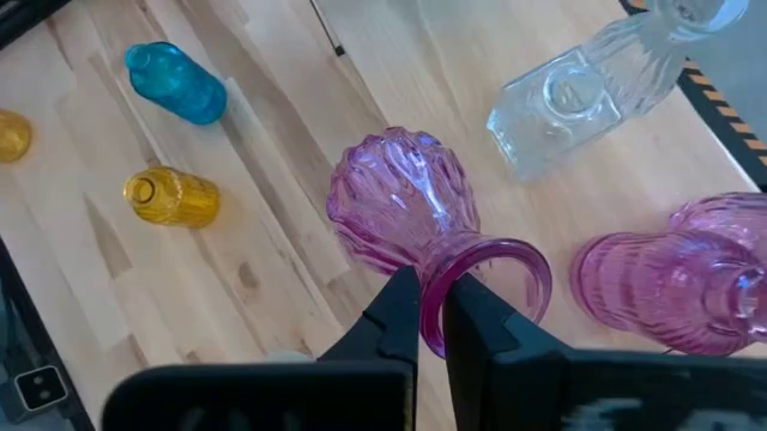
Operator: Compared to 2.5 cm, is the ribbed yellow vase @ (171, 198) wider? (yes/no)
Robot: yes
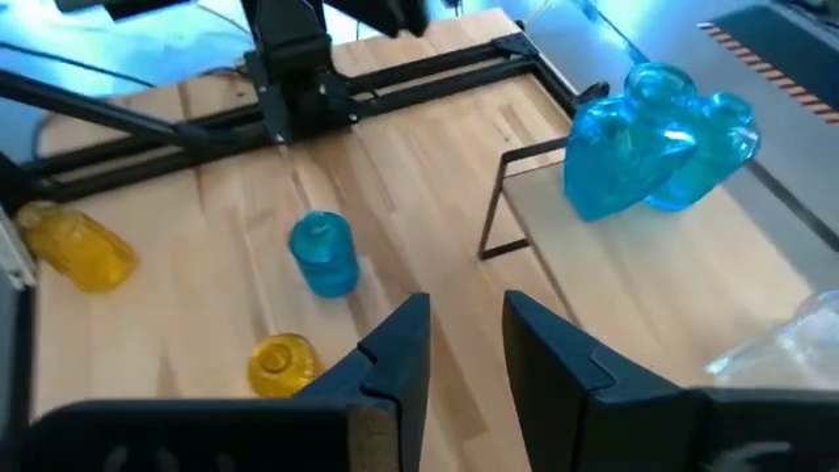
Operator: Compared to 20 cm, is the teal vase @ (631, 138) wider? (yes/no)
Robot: no
